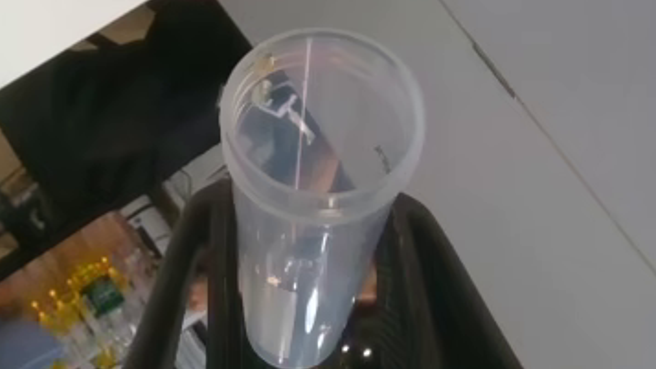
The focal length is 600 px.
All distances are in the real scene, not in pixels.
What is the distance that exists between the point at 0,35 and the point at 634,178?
37.9 cm

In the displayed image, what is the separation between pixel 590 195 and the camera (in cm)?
41.6

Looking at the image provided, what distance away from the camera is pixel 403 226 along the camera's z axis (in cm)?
11.2

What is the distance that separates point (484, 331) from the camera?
9.2cm

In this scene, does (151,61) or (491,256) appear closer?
(491,256)

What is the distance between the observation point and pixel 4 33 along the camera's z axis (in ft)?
1.00

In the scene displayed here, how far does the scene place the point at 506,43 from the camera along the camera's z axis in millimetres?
409

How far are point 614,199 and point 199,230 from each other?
36.0 cm

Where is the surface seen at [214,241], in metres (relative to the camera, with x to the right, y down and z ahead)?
(-0.021, 0.011, 0.110)

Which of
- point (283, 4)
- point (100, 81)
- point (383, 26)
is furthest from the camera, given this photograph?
point (100, 81)

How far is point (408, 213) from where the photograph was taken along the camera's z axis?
115 millimetres

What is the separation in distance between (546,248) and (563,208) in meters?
0.04

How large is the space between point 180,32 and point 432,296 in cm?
87.0

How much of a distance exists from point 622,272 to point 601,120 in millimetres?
109

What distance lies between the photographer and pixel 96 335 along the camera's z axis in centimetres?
97.8

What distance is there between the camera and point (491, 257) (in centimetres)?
48.9

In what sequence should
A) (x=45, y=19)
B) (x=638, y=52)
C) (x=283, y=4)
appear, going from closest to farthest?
1. (x=45, y=19)
2. (x=638, y=52)
3. (x=283, y=4)

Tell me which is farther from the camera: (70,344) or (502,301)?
(70,344)

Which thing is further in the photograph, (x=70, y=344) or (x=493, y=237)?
(x=70, y=344)

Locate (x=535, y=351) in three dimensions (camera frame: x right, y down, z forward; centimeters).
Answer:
(16.7, 13.7, 49.8)

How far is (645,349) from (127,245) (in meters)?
0.84

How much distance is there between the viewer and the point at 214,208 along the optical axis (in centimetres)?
11.8

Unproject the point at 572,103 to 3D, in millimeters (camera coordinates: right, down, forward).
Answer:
(151, -49, 398)
